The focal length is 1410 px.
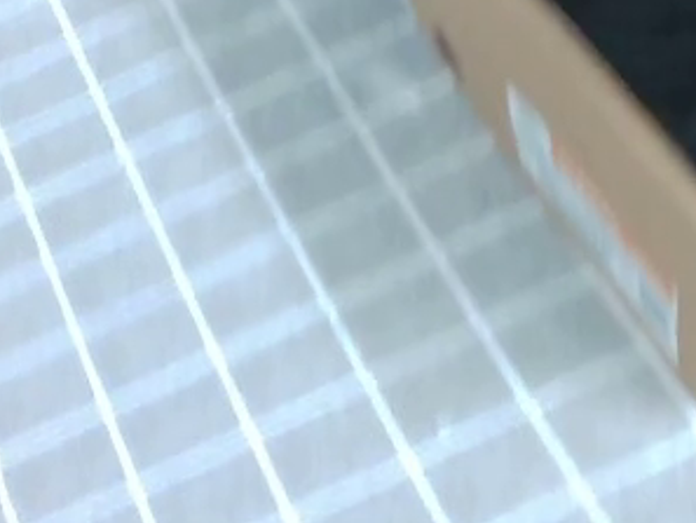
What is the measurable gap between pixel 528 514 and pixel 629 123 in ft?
0.49

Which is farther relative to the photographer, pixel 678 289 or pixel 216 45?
pixel 216 45

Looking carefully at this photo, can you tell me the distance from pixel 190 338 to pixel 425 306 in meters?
0.10

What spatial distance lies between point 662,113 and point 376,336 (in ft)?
0.45

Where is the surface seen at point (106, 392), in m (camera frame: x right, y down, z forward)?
(-0.097, 0.053, 0.561)

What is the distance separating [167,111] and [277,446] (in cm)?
18.4

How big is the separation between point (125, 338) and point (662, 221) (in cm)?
23.4

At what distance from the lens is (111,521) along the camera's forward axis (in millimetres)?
529

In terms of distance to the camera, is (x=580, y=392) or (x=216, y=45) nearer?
(x=580, y=392)

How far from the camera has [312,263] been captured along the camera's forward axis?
57.7 centimetres

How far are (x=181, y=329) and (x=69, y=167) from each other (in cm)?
11.0

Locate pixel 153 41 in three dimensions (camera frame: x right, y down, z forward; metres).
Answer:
(-0.092, -0.104, 0.667)

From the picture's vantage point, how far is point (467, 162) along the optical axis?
0.59 m

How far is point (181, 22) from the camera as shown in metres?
0.67

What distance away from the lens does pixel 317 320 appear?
1.842 feet

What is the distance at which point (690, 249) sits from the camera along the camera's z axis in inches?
16.98

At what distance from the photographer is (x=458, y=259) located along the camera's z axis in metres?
0.56

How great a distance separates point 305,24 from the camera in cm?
65.2

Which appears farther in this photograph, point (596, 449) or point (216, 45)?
point (216, 45)

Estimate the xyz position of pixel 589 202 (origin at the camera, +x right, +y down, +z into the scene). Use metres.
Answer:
(0.086, -0.021, 0.508)

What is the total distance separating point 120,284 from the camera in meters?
0.59
